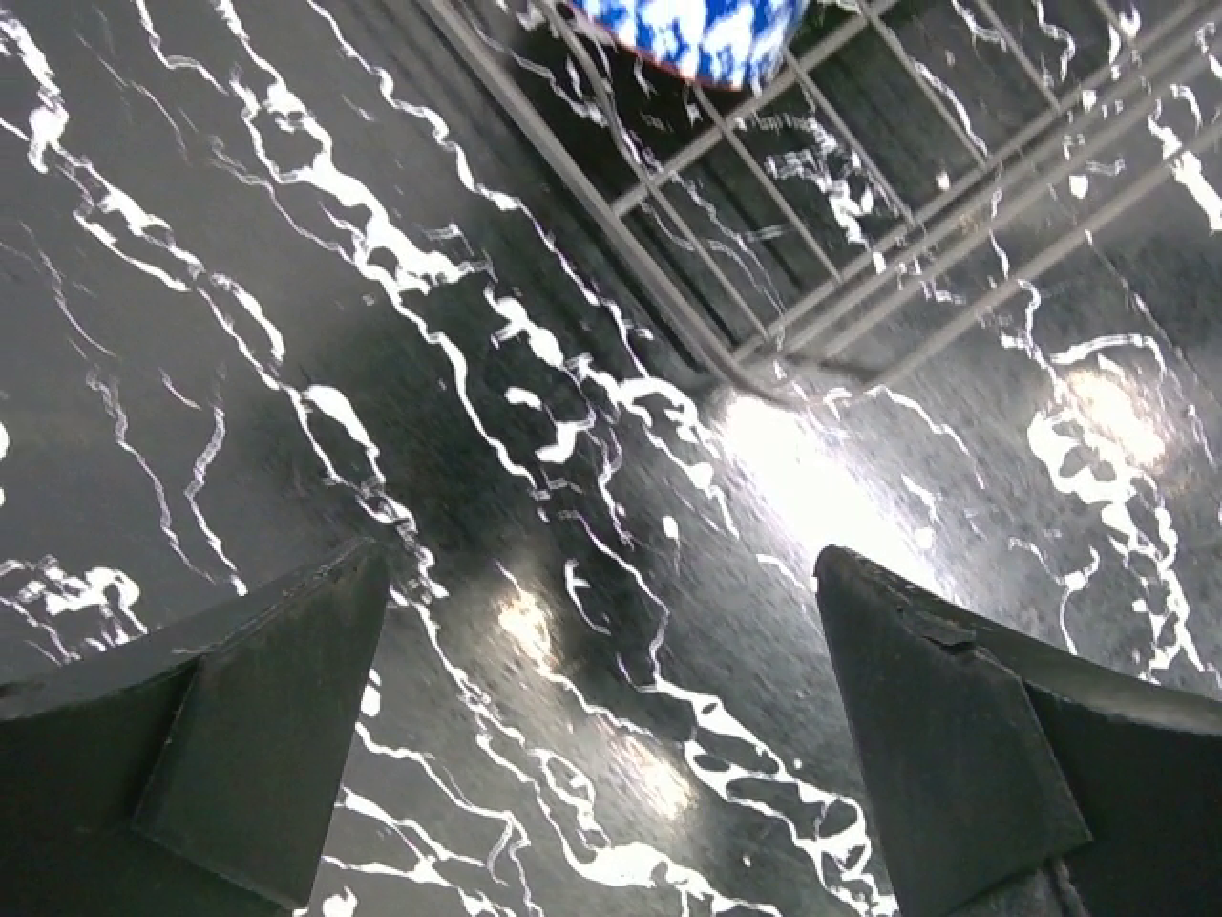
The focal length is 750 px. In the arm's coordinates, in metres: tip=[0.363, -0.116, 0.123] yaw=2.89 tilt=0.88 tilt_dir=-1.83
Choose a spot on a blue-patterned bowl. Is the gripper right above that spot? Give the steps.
Blue-patterned bowl: at (718, 42)
Going straight down, the gripper lands at: (602, 525)
Offset right in the image: about 0.025 m
Offset up in the image: about 0.122 m
Image right, in the arm's axes = (cos(yaw), sin(yaw)) = (cos(2.89), sin(2.89)) = (-0.969, 0.249)
Image up, in the arm's axes = (-sin(yaw), cos(yaw)) = (-0.249, -0.969)
Move = offset right * image right + offset up * image up = 0.025 * (-0.969, 0.249) + 0.122 * (-0.249, -0.969) = (-0.055, -0.112) m
Target = tip + move = (0.363, -0.116) + (-0.055, -0.112) = (0.308, -0.228) m
Distance to move = sqrt((-0.055)^2 + (-0.112)^2) = 0.125 m
Lined up (within 0.02 m)? 0.125 >= 0.02, so no
